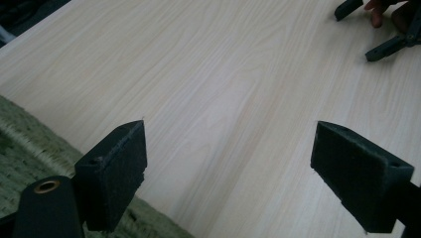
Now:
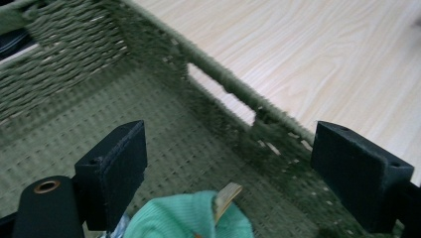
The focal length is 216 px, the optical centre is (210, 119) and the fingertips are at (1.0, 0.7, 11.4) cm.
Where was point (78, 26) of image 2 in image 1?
out of view
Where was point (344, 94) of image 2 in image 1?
[265, 113]
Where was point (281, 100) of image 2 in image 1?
[199, 136]
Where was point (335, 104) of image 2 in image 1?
[257, 127]
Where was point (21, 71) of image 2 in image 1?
out of view
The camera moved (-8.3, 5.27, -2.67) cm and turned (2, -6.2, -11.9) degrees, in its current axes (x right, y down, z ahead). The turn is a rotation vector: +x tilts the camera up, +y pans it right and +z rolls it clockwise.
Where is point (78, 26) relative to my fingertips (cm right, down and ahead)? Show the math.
Match in image 1: out of view, so can't triangulate
Estimated depth ≈ 25.1 cm
Right of the camera ≈ -15.5 cm
Down from the camera ≈ -10.9 cm
From the fingertips = (right, down, depth) - fingertips = (-15.5, -10.9, 25.1) - (1.0, 0.7, 11.4) = (-16.5, -11.6, 13.7) cm
Between the fingers? no
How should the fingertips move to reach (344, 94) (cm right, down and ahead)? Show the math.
Match in image 1: (265, 113)
Lens distortion: small
Without the rotation = (265, 113) rotated by (-2, 6.2, 11.9) degrees = (290, 135)
Parallax in x = 290 - 344 = -54 px
Pixels from centre = 290 - 210 = 80 px
Depth = (focal length × move right - pixels from centre × move ahead) / parallax = (216 × (-8.3) - 80 × (-2.67)) / (-54) = (-1792.8 - (-213.6)) / (-54) = -1579.2 / (-54) = 29.2 cm
Right of the camera = (x - centre x) × depth / focal length = (344 - 210) × 29.2 / 216 = 18.1 cm
Down from the camera = (y - centre y) × depth / focal length = (94 - 119) × 29.2 / 216 = -3.4 cm
From the fingertips = (right, down, depth) - fingertips = (18.1, -3.4, 29.2) - (1.0, 0.7, 11.4) = (17.1, -4.1, 17.8) cm
Between the fingers? no
